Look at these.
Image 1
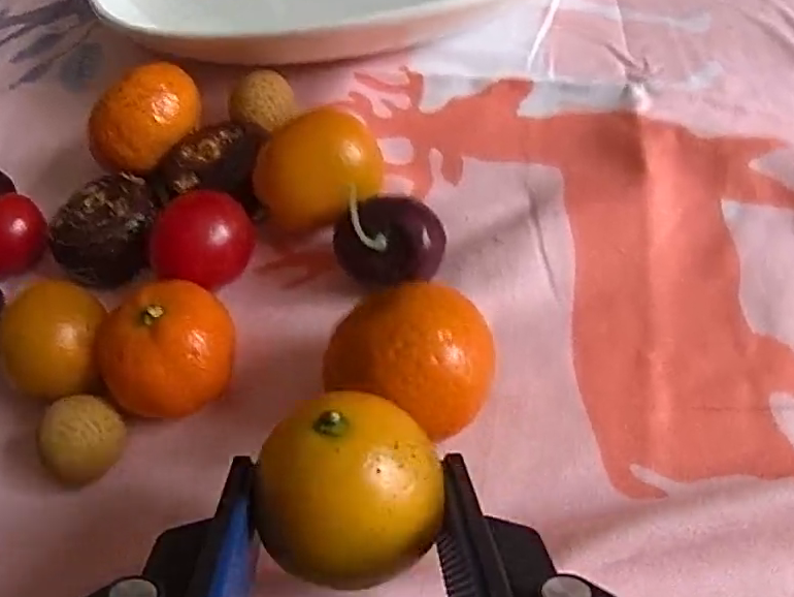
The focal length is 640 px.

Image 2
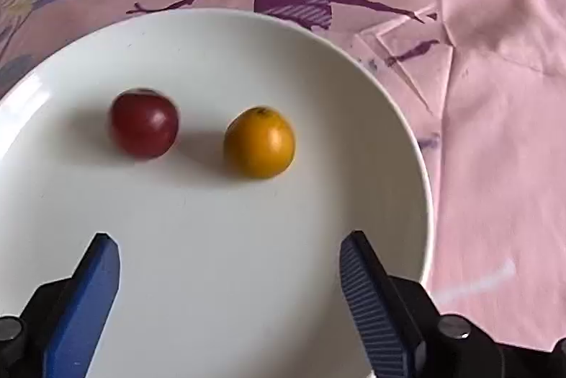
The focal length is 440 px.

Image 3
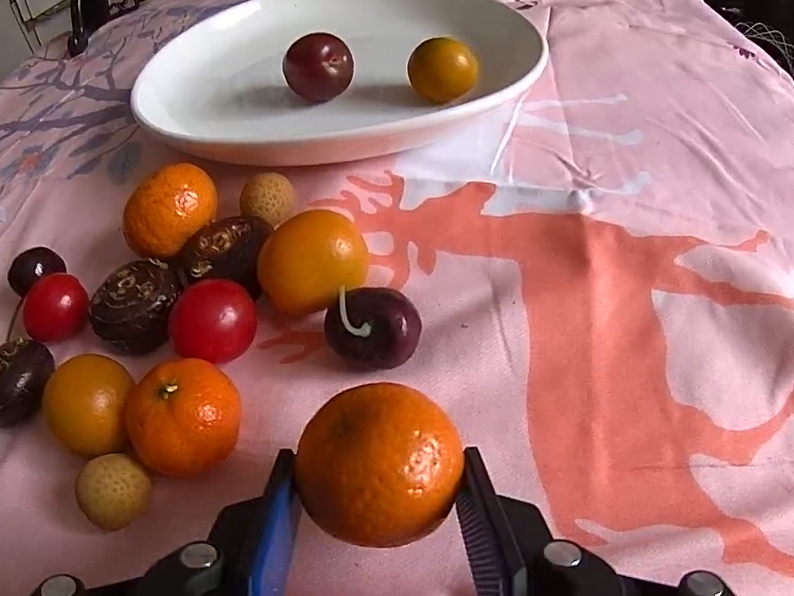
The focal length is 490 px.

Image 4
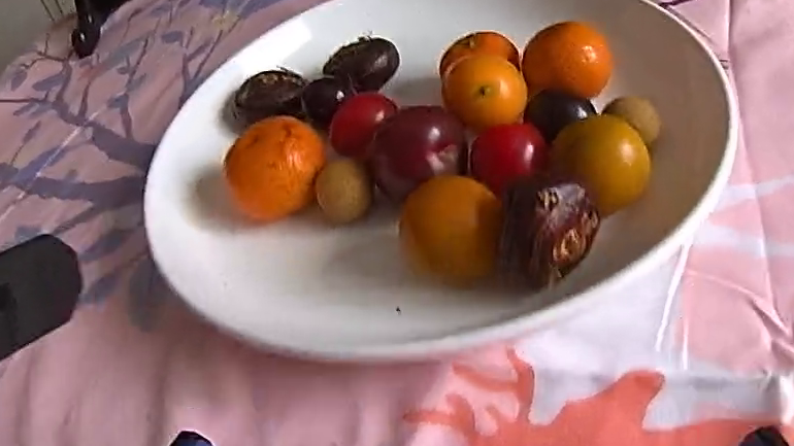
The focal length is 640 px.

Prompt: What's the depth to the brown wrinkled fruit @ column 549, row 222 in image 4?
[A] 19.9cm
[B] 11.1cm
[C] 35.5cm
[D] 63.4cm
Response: A

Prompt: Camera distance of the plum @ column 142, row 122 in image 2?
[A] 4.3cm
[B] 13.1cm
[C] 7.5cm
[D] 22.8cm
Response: D

